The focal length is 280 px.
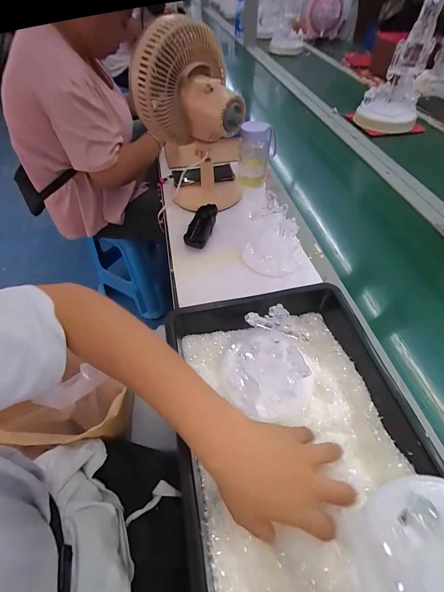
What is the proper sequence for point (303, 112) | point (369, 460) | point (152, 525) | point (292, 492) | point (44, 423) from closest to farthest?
point (292, 492), point (369, 460), point (152, 525), point (44, 423), point (303, 112)

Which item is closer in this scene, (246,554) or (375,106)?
(246,554)

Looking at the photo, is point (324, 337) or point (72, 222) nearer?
point (324, 337)

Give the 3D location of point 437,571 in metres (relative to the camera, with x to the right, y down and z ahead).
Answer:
(0.165, 0.211, 0.216)

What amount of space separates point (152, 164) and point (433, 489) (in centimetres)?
99.1

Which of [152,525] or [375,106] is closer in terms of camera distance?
[152,525]

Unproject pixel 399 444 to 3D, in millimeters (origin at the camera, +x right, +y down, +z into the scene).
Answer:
(217, 182, 346)

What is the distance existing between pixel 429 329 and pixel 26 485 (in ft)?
3.177

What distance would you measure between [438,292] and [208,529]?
2.675 ft

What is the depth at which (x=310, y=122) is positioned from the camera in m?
1.247

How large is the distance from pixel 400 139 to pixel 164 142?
2.912 feet

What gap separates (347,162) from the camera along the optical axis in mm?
1233

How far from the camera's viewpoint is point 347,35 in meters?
1.995

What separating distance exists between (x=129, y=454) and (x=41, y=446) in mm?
145

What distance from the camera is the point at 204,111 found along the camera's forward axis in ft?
2.045

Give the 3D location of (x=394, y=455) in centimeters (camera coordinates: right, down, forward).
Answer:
(20.7, 19.2, 33.9)

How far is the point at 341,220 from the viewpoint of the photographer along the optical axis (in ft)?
4.518

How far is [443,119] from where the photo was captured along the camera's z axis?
1.027 metres

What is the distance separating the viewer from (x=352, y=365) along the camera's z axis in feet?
1.342

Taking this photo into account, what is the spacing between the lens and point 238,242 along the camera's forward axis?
0.636 meters

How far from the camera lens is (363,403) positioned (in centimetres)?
37.9

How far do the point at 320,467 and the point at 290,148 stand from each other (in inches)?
53.89

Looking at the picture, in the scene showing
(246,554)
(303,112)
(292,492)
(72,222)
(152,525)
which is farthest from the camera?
(303,112)
